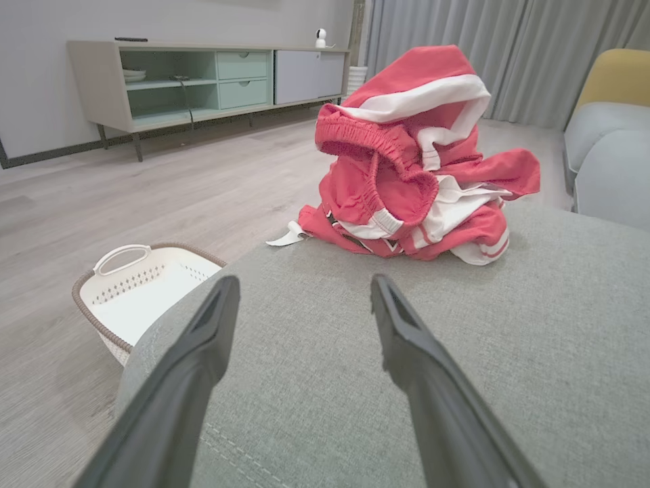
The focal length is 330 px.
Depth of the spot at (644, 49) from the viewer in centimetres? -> 265 cm
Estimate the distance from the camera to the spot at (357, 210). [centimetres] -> 28 cm
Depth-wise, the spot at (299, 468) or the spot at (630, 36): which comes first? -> The spot at (299, 468)
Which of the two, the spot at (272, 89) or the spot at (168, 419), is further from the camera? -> The spot at (272, 89)
